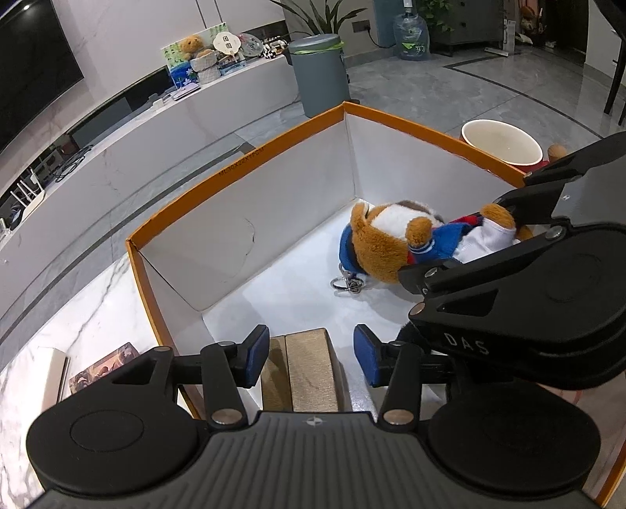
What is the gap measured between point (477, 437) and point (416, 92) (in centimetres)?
163.5

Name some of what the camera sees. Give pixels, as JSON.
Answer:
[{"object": "orange-rimmed box", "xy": [250, 157]}, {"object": "tan cardboard box", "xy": [311, 370]}, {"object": "picture card", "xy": [104, 366]}]

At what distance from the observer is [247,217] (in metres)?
0.22

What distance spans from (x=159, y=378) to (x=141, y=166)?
1.42m

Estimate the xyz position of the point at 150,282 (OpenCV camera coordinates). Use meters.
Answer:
(-0.106, 0.010, 0.167)

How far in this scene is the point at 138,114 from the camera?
3.834 ft

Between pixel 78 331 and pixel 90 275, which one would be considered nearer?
pixel 78 331

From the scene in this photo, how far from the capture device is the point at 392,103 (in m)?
1.23

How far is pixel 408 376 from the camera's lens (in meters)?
0.08

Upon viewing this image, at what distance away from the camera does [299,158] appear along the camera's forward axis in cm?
22.7

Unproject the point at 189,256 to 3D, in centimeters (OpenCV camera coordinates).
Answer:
(-9.4, -0.9, 20.5)

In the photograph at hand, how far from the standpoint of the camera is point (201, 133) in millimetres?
1233

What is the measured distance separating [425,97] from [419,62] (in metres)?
0.72

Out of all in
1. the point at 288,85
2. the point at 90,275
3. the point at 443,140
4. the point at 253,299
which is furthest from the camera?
the point at 288,85

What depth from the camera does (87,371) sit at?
7.81 inches

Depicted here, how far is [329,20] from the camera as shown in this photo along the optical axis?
1.20 metres

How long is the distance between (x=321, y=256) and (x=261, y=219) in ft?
0.19

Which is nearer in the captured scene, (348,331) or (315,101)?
(348,331)
